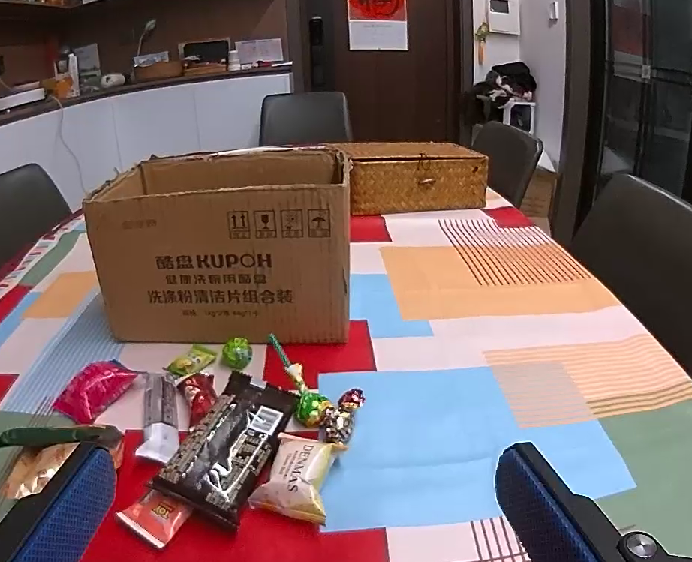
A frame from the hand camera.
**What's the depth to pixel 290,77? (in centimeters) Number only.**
213

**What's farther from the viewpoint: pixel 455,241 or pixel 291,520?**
pixel 455,241

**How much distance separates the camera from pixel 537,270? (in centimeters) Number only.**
56

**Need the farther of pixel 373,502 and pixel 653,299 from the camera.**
pixel 653,299

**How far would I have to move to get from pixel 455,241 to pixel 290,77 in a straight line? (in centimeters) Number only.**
180

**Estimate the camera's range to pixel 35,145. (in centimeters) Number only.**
135

